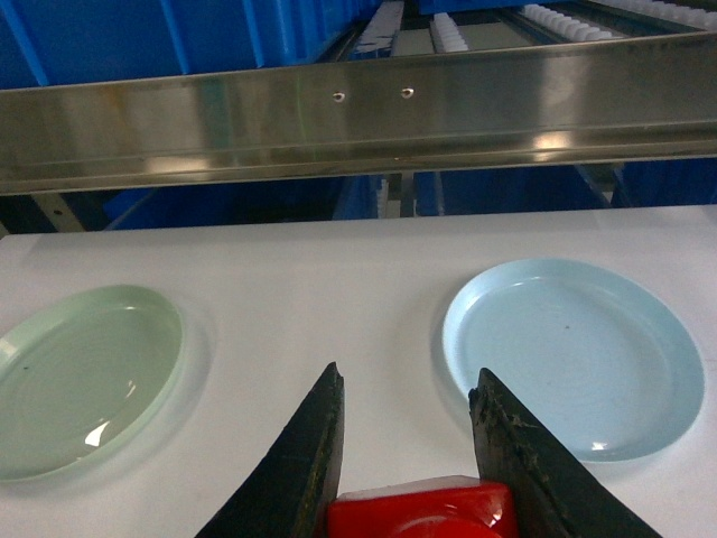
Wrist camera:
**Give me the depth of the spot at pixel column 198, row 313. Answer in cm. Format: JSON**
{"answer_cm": 42}

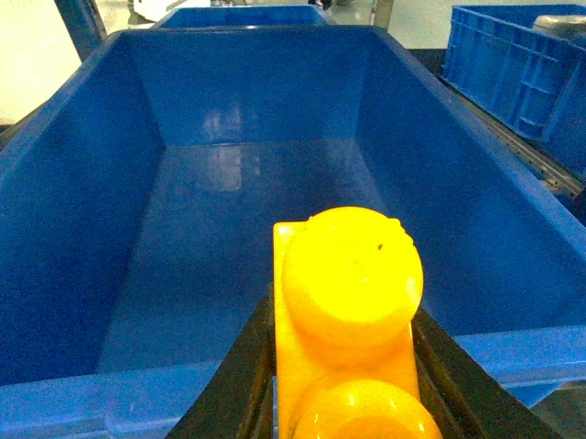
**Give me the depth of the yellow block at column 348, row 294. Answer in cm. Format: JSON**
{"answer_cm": 7}

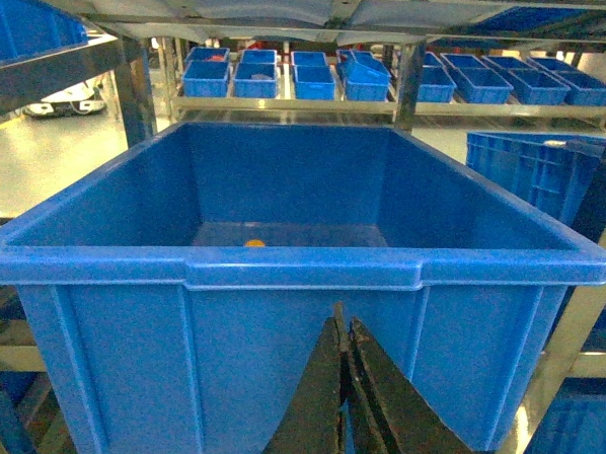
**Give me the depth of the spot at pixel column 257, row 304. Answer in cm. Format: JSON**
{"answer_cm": 22}

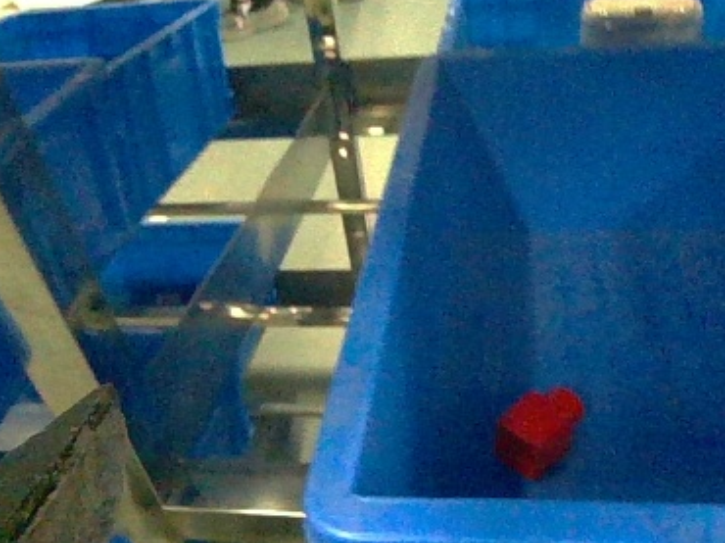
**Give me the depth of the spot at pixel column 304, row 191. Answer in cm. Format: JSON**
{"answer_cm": 93}

